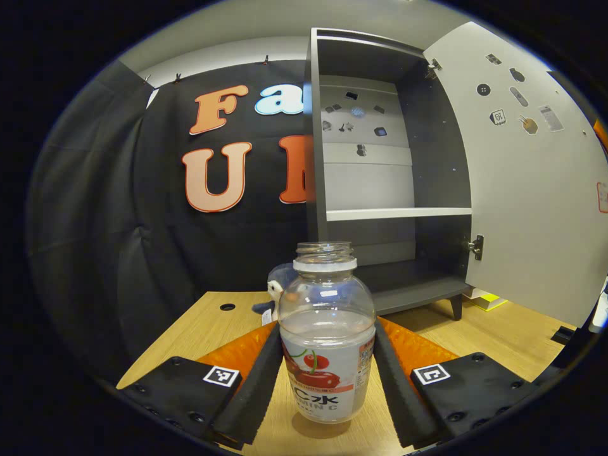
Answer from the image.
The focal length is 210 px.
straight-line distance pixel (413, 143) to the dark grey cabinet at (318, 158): 476 mm.
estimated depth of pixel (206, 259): 812 mm.
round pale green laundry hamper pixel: Not in this picture.
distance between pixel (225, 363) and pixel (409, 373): 93 mm.
